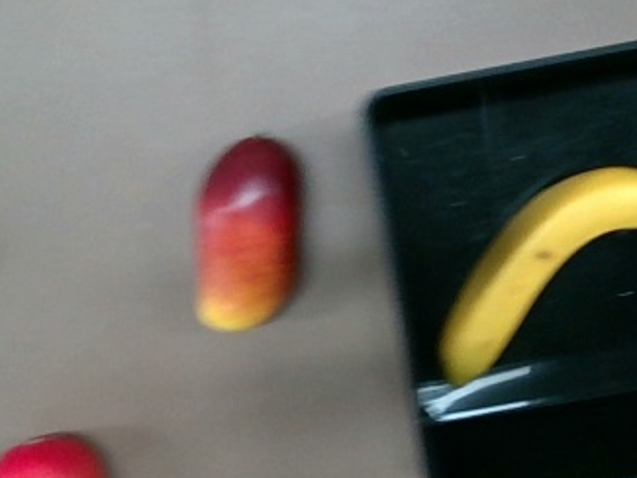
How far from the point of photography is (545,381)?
513mm

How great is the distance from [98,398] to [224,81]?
23.2cm

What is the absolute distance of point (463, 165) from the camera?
485 millimetres

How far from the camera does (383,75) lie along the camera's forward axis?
47.9cm

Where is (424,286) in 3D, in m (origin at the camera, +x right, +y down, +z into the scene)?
(0.070, 0.032, 0.501)

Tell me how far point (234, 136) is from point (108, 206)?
0.094 m

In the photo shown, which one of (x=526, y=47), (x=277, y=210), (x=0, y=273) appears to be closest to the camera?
(x=277, y=210)

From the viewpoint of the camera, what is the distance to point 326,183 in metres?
0.492

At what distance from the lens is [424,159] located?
485 mm

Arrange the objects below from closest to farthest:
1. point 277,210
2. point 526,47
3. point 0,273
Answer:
point 277,210
point 526,47
point 0,273

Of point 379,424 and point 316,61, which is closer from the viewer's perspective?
point 316,61

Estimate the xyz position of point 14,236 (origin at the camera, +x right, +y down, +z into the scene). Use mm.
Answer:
(-199, -2, 502)

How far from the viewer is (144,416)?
52.4 cm

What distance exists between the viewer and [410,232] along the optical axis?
0.494 m

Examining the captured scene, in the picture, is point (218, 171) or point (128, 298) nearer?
point (218, 171)

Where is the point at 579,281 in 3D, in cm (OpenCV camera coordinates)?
(17.3, 2.8, 49.9)

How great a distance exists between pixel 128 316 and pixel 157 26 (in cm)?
18.8

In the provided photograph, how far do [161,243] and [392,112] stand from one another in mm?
172

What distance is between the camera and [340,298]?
506 millimetres

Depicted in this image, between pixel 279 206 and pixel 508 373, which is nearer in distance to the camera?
pixel 279 206

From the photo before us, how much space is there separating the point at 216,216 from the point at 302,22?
0.133 metres

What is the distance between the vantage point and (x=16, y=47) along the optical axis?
47.9cm

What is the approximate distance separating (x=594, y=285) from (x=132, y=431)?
13.05 inches
